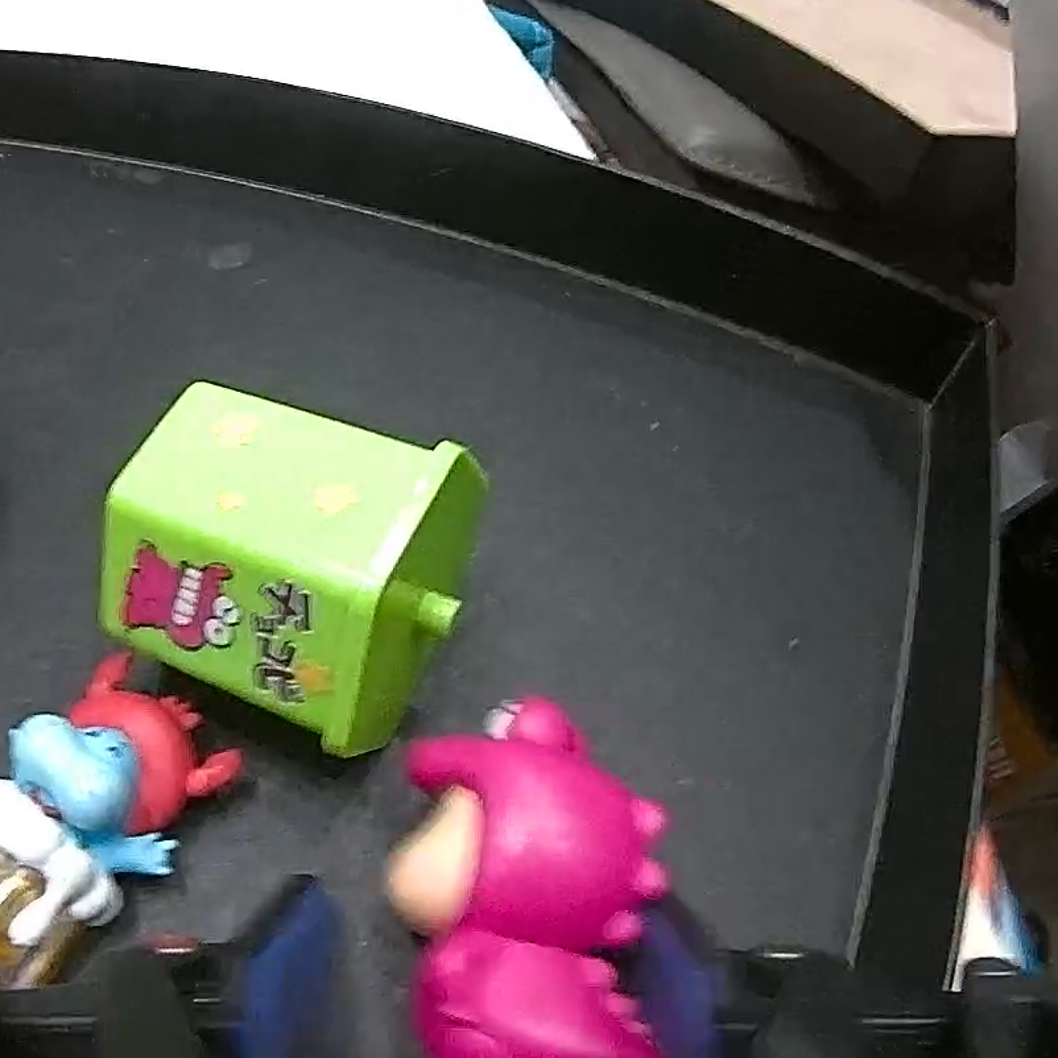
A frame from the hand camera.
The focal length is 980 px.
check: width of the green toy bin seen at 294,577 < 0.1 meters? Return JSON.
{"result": true}
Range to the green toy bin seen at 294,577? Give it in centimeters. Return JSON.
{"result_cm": 14.2}
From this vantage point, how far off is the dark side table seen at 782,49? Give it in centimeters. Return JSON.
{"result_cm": 33.0}
